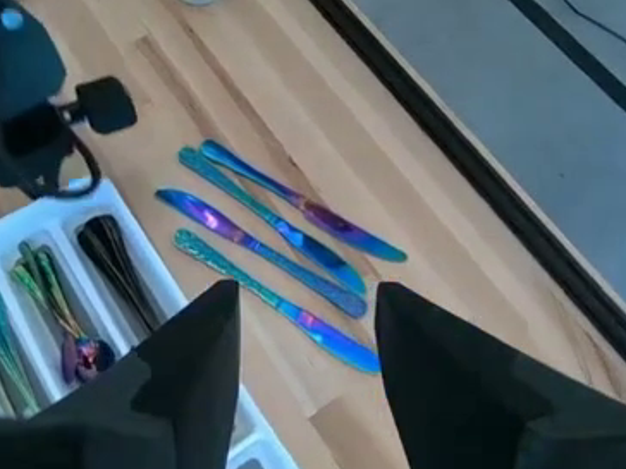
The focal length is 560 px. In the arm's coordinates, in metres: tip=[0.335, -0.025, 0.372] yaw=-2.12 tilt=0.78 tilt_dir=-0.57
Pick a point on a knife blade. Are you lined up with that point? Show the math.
Knife blade: at (320, 215)
Where the gripper would land if lowered vertically: (265, 423)
Gap right in the picture ≈ 0.055 m
Gap up in the picture ≈ 0.192 m
Picture right, in the arm's axes = (cos(yaw), sin(yaw)) = (cos(-2.12), sin(-2.12)) = (-0.522, -0.853)
Picture up, in the arm's axes = (-sin(yaw), cos(yaw)) = (0.853, -0.522)
Move = gap right × picture right + gap up × picture up = 0.055 × (-0.522, -0.853) + 0.192 × (0.853, -0.522) = (0.135, -0.147) m
New position = tip + move = (0.335, -0.025) + (0.135, -0.147) = (0.470, -0.172) m
Distance to move = √(0.135² + (-0.147)²) = 0.200 m
Lined up (within 0.02 m)? 0.200 ≥ 0.02, so no
